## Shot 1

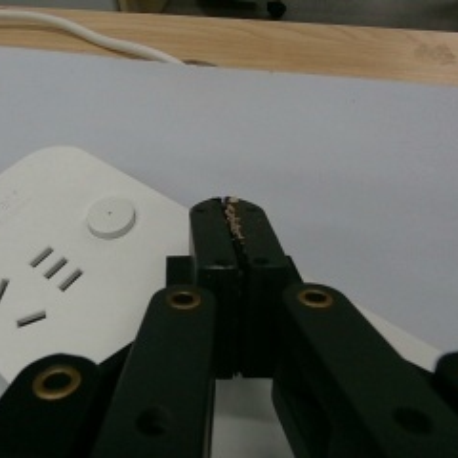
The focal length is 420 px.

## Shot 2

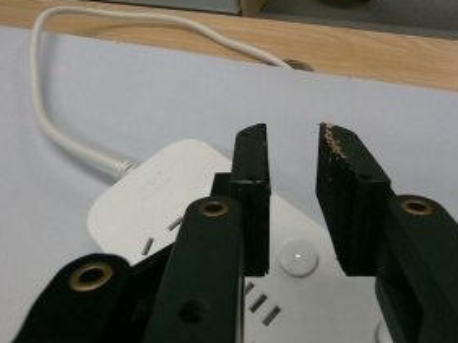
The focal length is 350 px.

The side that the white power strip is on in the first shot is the left.
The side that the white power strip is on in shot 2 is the right.
